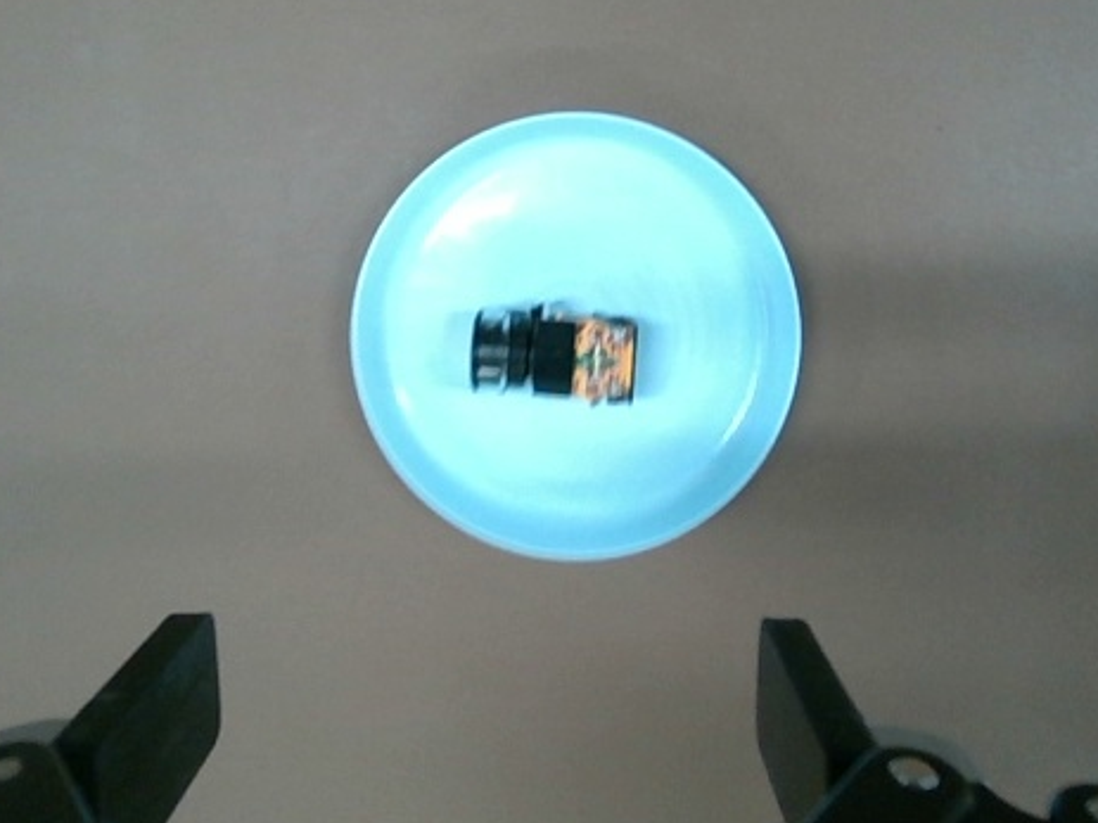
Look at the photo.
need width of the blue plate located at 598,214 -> It measures about 185 mm.
